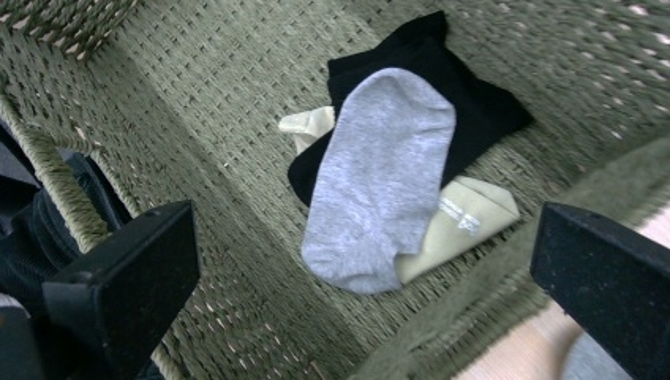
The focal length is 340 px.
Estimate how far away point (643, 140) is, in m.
0.169
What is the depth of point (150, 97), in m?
0.313
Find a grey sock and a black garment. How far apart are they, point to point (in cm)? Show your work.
Grey sock: at (375, 200), depth ≈ 21.6 cm
Black garment: at (492, 114), depth ≈ 22.5 cm
Difference in the image plane ≈ 9.6 cm
Depth difference = 22.5 - 21.6 = 0.9 cm
Distance = sqrt(difference in the image plane^2 + depth difference^2) = sqrt(9.6^2 + 0.9^2) = 9.6 cm
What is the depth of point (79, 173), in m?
0.333
